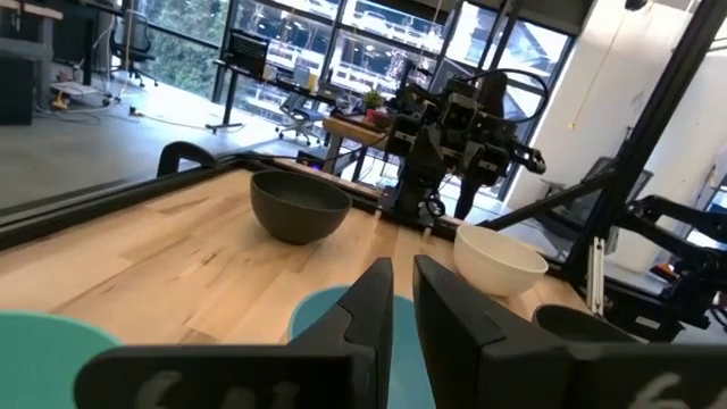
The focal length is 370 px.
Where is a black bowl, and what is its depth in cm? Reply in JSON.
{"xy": [286, 217], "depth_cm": 48.7}
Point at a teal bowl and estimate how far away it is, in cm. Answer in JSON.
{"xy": [410, 391], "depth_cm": 31.6}
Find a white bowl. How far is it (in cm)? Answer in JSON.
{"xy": [501, 266], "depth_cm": 52.3}
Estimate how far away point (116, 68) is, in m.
4.71
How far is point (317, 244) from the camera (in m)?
0.56
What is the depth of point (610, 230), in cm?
71.5
